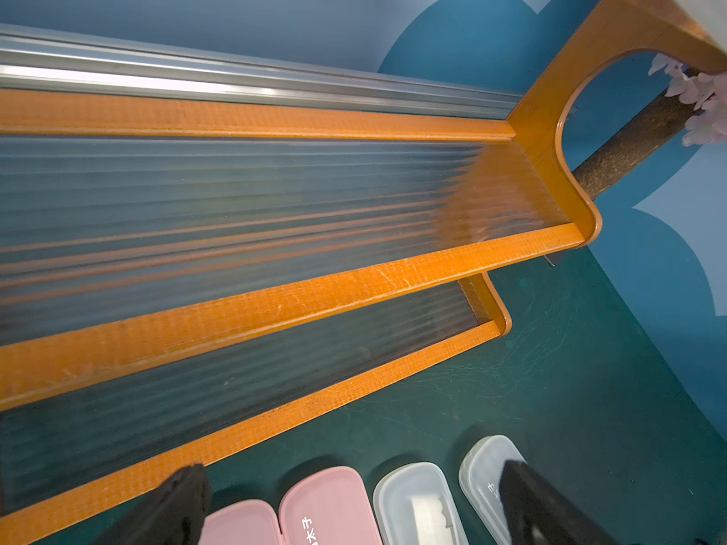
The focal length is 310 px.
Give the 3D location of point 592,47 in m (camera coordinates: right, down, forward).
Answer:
(0.190, -0.174, 0.272)

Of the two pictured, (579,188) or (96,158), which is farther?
(579,188)

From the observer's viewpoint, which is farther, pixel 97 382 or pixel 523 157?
pixel 523 157

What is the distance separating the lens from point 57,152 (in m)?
0.146

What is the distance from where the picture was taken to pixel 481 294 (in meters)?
0.395

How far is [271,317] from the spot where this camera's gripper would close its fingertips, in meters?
0.077

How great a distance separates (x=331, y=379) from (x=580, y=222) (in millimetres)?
271

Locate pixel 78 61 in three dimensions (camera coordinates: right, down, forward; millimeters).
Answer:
(-235, -162, 256)

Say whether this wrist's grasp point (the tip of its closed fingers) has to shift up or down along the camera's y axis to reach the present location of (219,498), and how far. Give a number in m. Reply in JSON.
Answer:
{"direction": "down", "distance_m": 0.107}

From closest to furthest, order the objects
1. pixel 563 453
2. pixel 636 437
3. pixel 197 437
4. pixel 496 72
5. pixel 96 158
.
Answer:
pixel 96 158, pixel 197 437, pixel 563 453, pixel 636 437, pixel 496 72

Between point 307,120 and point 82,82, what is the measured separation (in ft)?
0.696

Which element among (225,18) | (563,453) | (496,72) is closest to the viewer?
(225,18)

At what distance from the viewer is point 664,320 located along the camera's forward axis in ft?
1.785

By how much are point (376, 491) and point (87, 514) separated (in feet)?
0.691

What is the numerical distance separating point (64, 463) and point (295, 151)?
252 millimetres

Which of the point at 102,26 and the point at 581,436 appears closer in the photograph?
the point at 102,26

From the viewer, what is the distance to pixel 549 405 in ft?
1.277

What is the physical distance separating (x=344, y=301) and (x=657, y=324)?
0.661 metres

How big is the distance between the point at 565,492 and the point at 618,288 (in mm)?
398

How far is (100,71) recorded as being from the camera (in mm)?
266

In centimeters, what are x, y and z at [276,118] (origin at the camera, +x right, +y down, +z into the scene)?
(-5.8, -9.4, 20.7)

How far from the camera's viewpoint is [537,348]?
42.6cm

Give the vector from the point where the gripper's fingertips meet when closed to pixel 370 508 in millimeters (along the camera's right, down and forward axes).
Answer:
(9, 141, 169)

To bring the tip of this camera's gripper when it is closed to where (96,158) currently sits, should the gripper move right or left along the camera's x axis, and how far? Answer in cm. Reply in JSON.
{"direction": "left", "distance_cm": 13.1}

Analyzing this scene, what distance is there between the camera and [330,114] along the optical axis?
22.9 cm

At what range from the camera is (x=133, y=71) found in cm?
27.7

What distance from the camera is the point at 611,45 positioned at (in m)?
0.261
